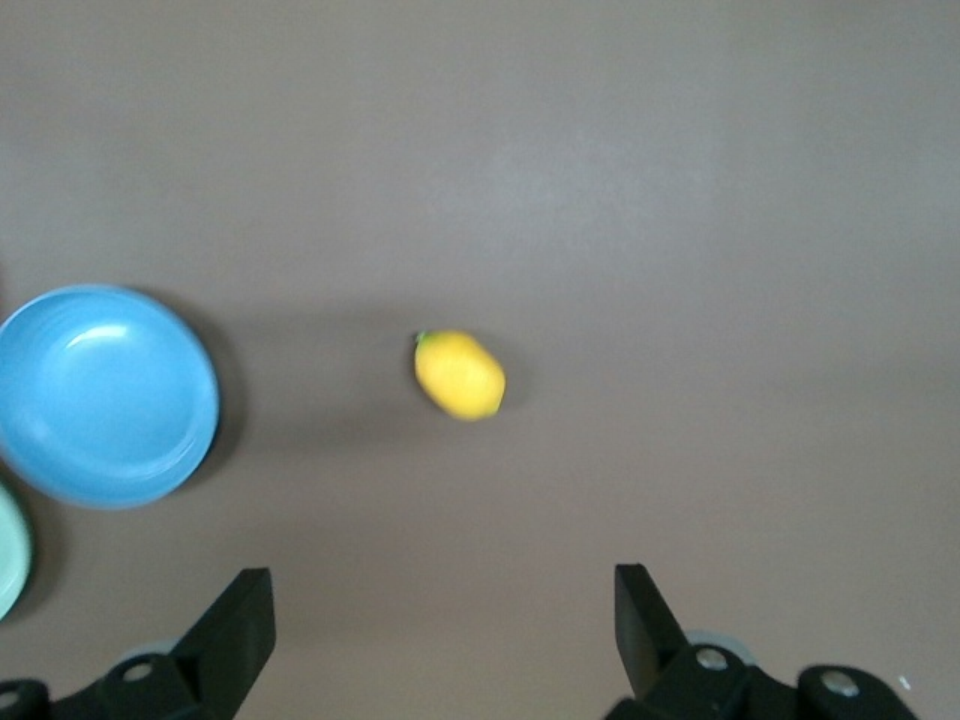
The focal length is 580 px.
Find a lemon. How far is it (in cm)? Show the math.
Position in the image: (459, 374)
Endpoints: (414, 375), (504, 375)
Apparent size = 504 − 414 = 90 px
Actual size ≈ 7.9 cm
Depth = focal length × actual size ÷ apparent size = 580 × 7.9 ÷ 90 = 50.9 cm
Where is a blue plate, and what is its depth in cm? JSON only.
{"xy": [102, 393], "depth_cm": 52.8}
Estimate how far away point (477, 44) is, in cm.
49.5
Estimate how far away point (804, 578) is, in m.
0.599
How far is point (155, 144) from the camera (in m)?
0.500
